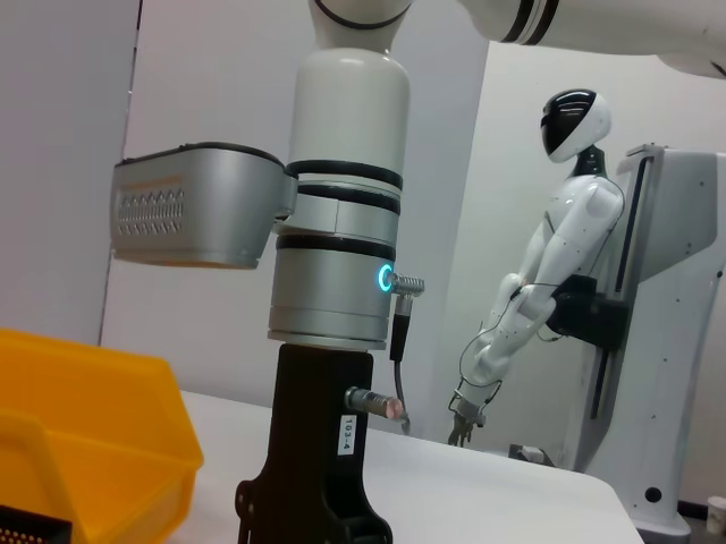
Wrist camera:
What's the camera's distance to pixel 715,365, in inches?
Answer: about 103.3 inches
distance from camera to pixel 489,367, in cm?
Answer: about 188.6 centimeters
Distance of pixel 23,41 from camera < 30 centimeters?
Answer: no
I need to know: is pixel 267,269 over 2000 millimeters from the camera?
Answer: no
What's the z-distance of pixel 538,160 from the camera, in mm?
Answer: about 2419 millimeters
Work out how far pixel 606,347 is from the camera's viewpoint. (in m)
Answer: about 1.924 meters
